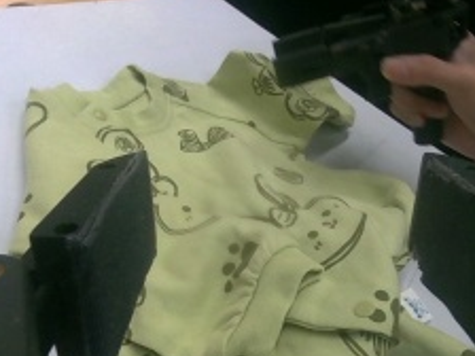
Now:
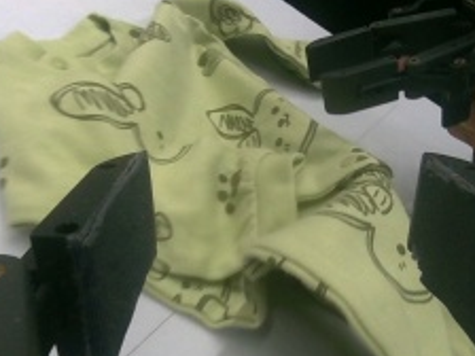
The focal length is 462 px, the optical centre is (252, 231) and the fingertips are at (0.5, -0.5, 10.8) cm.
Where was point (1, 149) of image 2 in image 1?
[29, 187]
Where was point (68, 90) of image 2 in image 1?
[104, 140]
